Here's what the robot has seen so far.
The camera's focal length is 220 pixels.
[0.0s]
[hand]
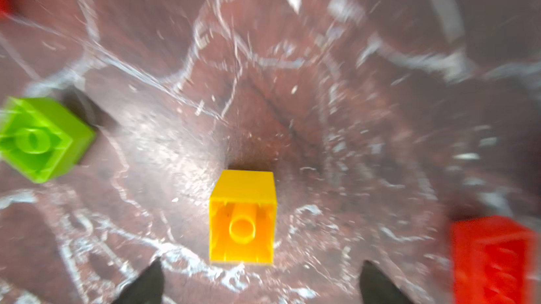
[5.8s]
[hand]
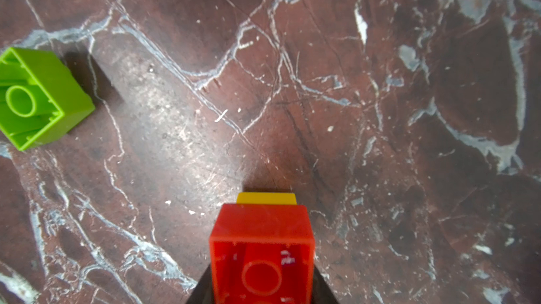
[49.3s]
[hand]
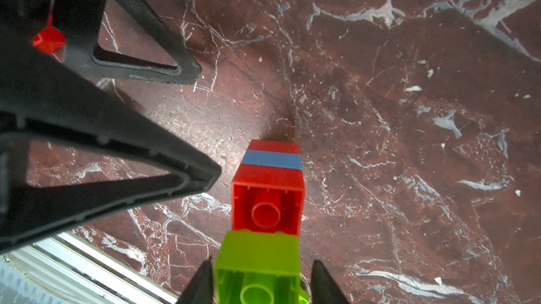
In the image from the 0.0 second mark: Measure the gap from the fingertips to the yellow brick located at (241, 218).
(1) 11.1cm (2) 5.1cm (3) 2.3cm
3
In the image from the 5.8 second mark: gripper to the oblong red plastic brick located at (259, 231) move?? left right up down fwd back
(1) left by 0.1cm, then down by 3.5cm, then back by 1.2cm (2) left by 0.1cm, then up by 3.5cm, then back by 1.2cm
2
